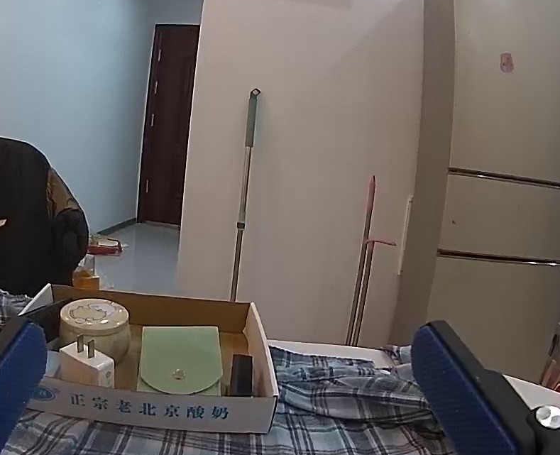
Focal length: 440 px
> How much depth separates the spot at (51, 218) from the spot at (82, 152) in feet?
Estimated 5.9 ft.
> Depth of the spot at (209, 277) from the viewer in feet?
The spot at (209, 277) sits about 6.1 ft away.
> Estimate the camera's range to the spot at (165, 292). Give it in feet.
Close to 8.8 ft.
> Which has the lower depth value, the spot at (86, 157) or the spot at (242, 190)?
The spot at (242, 190) is closest.
